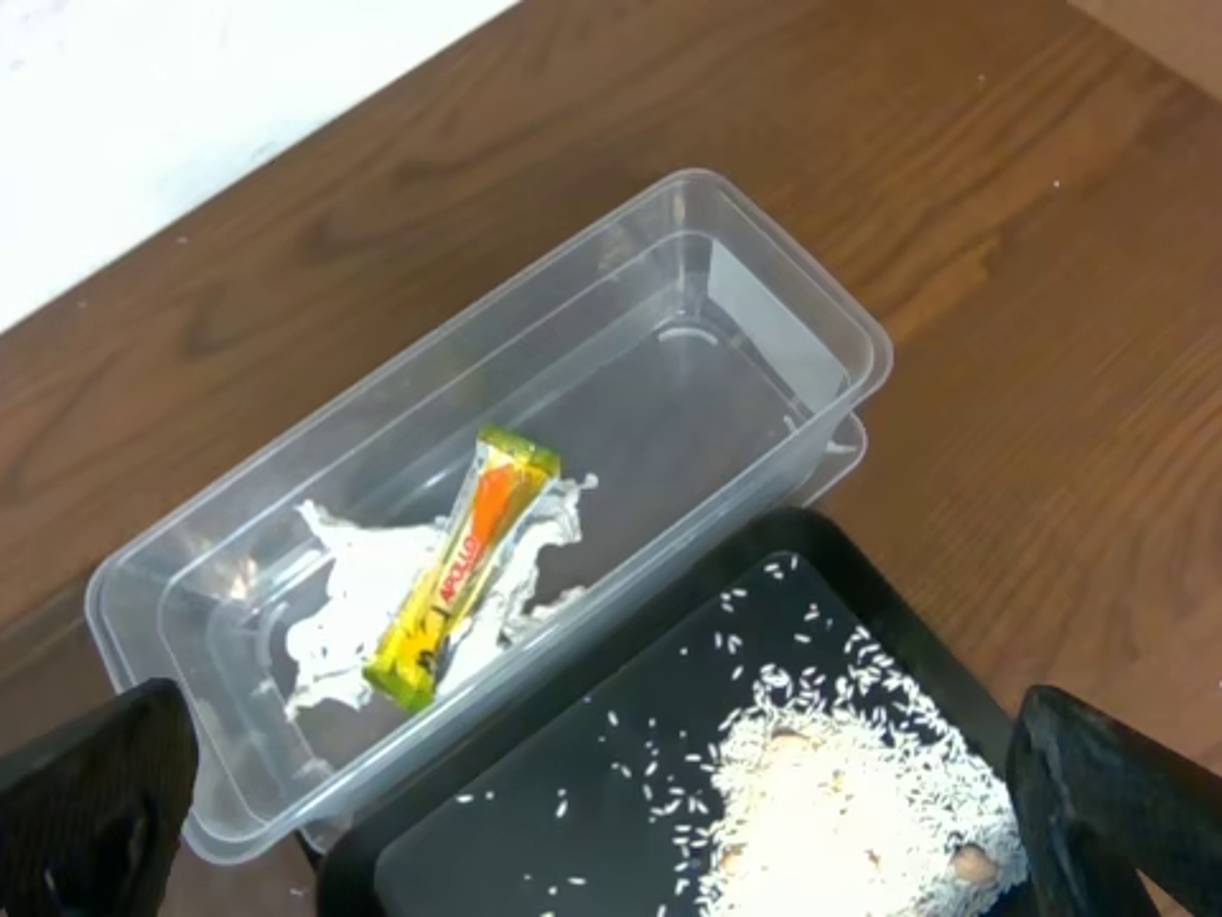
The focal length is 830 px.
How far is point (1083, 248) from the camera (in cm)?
44.9
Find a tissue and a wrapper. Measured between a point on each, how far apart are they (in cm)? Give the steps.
Tissue: at (334, 648), depth ≈ 39.6 cm
Wrapper: at (462, 571), depth ≈ 38.7 cm
Gap in the image plane ≈ 7.3 cm
Depth gap = 39.6 − 38.7 = 0.9 cm
Distance = √(gap in the image plane² + depth gap²) = √(7.3² + 0.9²) = 7.4 cm
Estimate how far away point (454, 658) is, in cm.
37.8
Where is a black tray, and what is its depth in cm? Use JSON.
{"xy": [546, 816], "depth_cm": 36.8}
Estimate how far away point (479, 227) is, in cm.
49.9
